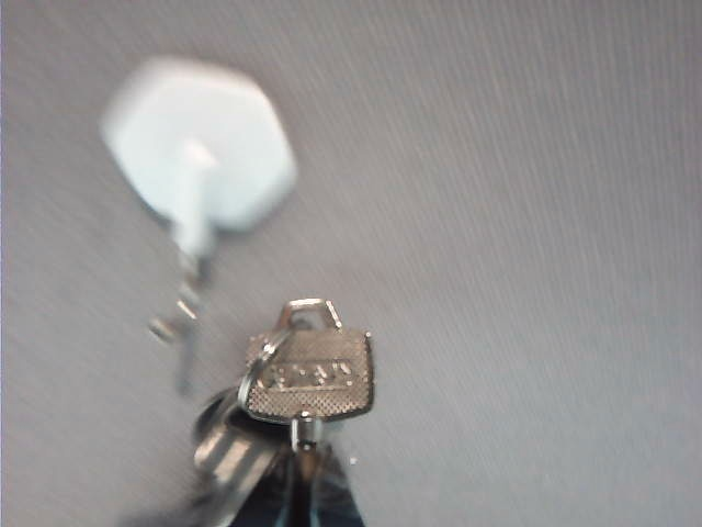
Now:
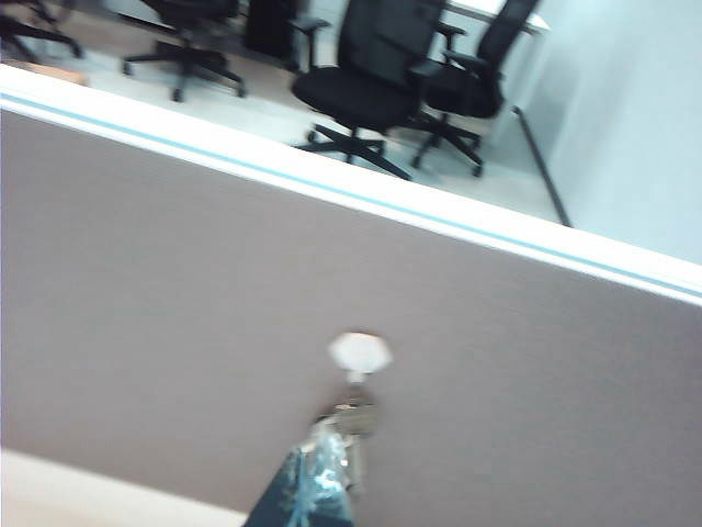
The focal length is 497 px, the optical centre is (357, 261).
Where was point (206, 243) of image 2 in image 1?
out of view
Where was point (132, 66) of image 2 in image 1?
out of view
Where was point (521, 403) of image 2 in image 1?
[631, 292]
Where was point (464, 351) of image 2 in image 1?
[516, 124]
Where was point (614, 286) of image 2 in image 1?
out of view
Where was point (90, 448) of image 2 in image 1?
out of view
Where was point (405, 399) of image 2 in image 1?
[338, 308]
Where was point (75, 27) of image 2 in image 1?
out of view
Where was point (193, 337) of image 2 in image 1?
out of view
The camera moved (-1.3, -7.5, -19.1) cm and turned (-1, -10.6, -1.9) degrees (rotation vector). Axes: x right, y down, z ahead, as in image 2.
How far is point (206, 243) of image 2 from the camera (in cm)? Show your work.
Same point in image 1: out of view, so can't triangulate
Depth ≈ 25.4 cm
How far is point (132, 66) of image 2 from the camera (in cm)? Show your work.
Same point in image 1: out of view, so can't triangulate
Depth ≈ 246.0 cm
